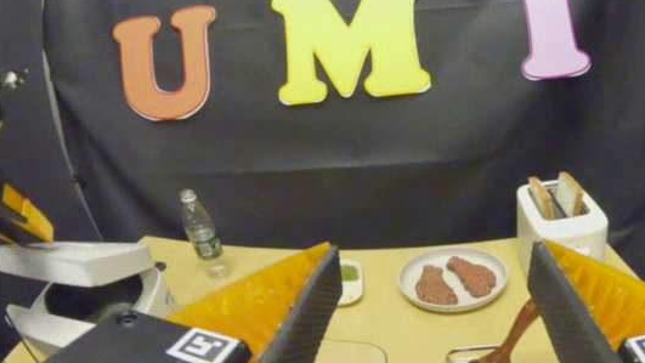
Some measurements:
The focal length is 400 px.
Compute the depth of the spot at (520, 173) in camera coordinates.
83.5 cm

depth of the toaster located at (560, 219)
56.7 cm

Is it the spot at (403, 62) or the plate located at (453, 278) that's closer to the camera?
the plate located at (453, 278)

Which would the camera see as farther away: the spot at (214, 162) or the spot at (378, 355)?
the spot at (214, 162)

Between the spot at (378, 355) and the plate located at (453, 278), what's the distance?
23.6 cm

